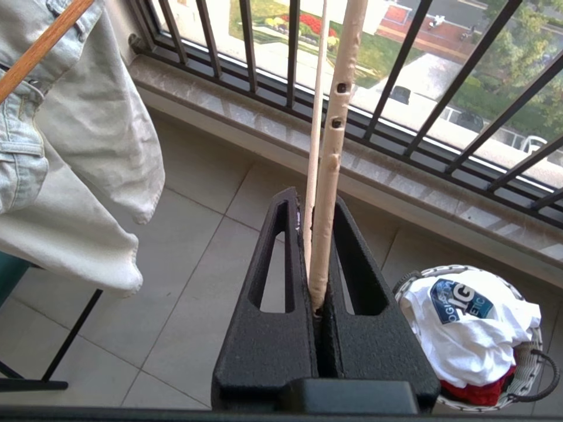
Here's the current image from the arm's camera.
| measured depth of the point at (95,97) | 0.60m. |
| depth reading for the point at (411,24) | 0.76m. |
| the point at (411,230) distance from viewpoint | 1.44m. |
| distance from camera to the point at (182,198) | 1.47m. |
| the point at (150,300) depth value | 1.37m. |
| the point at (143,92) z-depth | 1.37m. |
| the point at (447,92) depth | 0.88m. |
